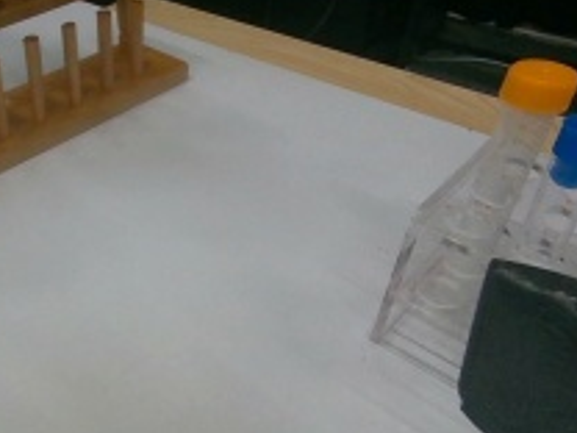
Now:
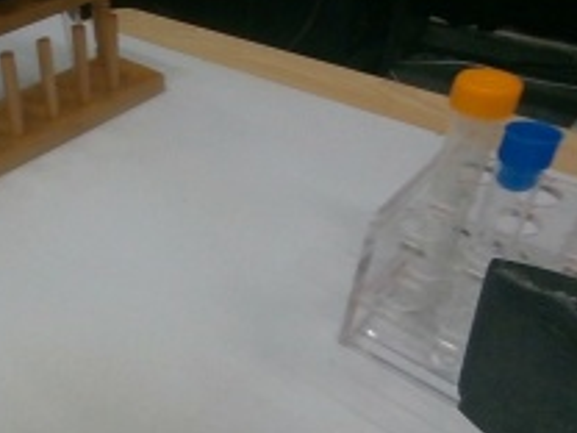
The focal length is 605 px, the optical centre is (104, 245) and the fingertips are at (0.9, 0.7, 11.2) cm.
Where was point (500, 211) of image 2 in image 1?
[549, 209]
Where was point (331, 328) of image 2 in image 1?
[363, 326]
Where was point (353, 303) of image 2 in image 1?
[388, 301]
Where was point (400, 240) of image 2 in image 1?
[442, 236]
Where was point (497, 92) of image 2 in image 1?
[553, 85]
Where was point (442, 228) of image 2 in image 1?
[486, 226]
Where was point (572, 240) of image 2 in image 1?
out of view
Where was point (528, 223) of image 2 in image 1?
out of view
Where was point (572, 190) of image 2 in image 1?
out of view
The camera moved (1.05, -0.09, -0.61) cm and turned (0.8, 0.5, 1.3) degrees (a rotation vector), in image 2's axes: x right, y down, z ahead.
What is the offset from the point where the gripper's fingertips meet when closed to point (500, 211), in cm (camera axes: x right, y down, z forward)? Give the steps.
Match in image 1: (549, 209)
Lens distortion: small
Without the rotation = (549, 209) rotated by (-0.8, -0.5, -1.3) degrees = (540, 208)
Shift in x = 540 - 500 = 40 px
Pixels from centre = 540 - 104 = 436 px
Depth = (focal length * move right - pixels from centre * move ahead) / shift = (605 * 1.05 - 436 * (-0.61)) / 40 = (635.25 - (-265.96)) / 40 = 901.21 / 40 = 22.5 cm
Right of the camera: about 14.9 cm
Down from the camera: about -1.3 cm
From the fingertips = (right, down, depth) - fingertips = (14.9, -1.3, 22.5) - (0.9, 0.7, 11.2) = (14.0, -2.0, 11.3) cm
Is that point where the fingertips would close? no
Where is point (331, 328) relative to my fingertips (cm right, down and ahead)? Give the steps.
Match in image 1: (363, 326)
Lens distortion: small
Without the rotation = (363, 326) rotated by (-0.8, -0.5, -1.3) degrees = (359, 328)
Shift in x = 359 - 331 = 28 px
Pixels from centre = 359 - 104 = 255 px
Depth = (focal length * move right - pixels from centre * move ahead) / shift = (605 * 1.05 - 255 * (-0.61)) / 28 = (635.25 - (-155.55)) / 28 = 790.8 / 28 = 28.2 cm
Right of the camera = (x - centre x) * depth / focal length = (331 - 104) * 28.2 / 605 = 10.6 cm
Down from the camera = (y - centre y) * depth / focal length = (328 - 245) * 28.2 / 605 = 3.9 cm
From the fingertips = (right, down, depth) - fingertips = (10.6, 3.9, 28.2) - (0.9, 0.7, 11.2) = (9.7, 3.2, 17.0) cm
Is that point where the fingertips would close? no
